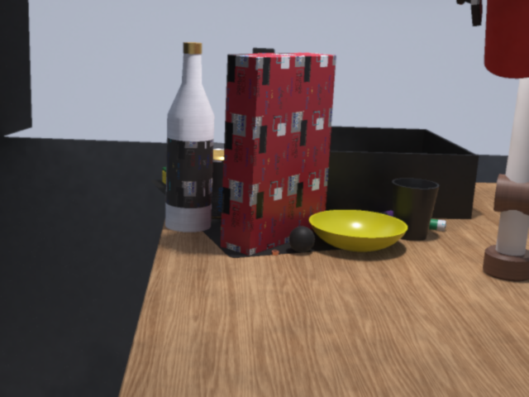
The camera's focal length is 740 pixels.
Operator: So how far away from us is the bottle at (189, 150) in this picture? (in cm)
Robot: 117.8 centimetres.
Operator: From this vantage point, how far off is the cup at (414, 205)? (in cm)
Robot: 120.2 centimetres.
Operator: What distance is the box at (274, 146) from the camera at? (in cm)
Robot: 110.6 centimetres.
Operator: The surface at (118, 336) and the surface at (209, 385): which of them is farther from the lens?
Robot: The surface at (118, 336).
